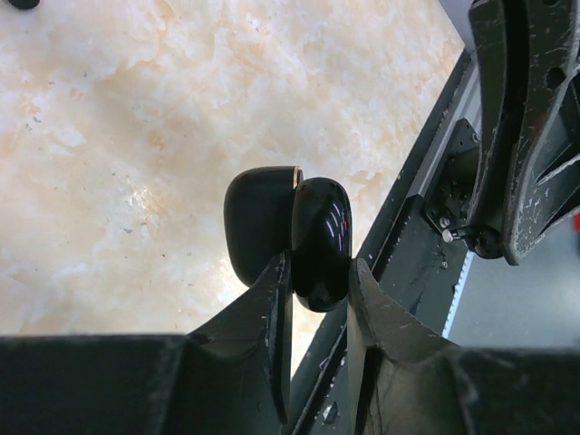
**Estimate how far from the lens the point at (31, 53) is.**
Close to 10.4 in.

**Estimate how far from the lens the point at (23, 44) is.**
Close to 10.4 in.

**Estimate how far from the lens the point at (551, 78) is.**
Close to 6.2 in.

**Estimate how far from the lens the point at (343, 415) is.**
Close to 13.8 in.

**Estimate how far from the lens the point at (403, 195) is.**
Close to 18.4 in.

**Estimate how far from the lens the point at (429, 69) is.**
Close to 21.5 in.

